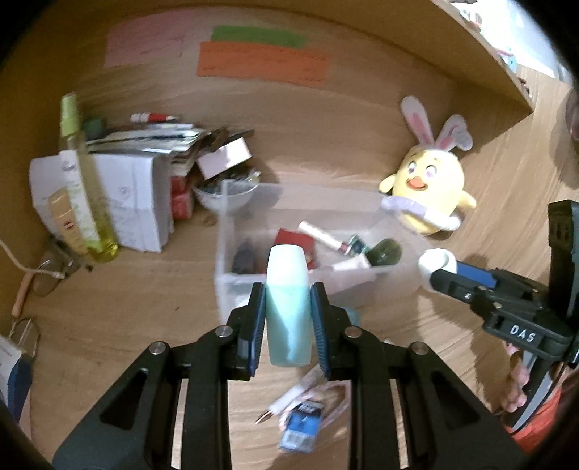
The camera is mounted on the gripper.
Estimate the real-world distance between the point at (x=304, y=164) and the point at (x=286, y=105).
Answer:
Around 11.9 cm
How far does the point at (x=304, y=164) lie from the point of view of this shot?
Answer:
Around 40.8 cm
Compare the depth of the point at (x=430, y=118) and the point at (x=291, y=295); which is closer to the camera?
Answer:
The point at (x=291, y=295)
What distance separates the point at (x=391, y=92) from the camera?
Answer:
Around 33.5 cm
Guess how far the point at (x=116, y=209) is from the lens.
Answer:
Around 21.3 cm
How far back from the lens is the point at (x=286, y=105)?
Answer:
Around 33.0 cm
